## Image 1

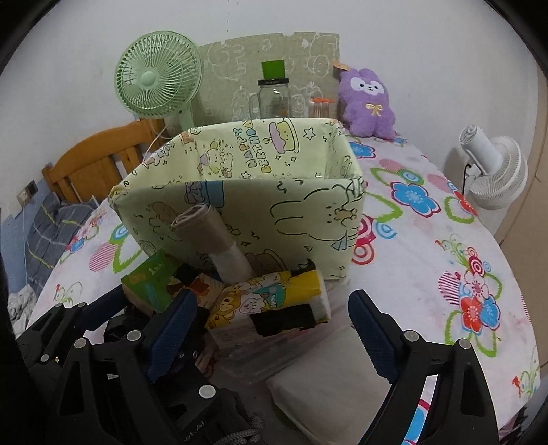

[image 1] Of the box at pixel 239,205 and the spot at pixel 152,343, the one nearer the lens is the spot at pixel 152,343.
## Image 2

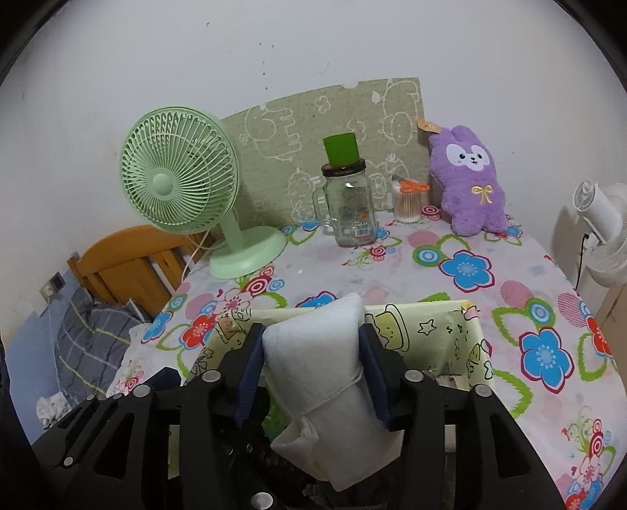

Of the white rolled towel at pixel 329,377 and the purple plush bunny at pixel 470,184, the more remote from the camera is the purple plush bunny.
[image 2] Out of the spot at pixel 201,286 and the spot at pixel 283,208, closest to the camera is the spot at pixel 201,286.
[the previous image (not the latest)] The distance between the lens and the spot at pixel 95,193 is 72 cm.
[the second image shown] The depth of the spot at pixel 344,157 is 33 cm.
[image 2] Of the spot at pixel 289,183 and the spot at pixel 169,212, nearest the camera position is the spot at pixel 169,212.
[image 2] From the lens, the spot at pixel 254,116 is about 42 cm away.
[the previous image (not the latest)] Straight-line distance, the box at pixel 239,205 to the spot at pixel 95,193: 103 cm.
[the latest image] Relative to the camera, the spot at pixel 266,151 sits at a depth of 46 cm.
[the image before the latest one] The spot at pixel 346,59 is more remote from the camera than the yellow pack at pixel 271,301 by 29 cm.
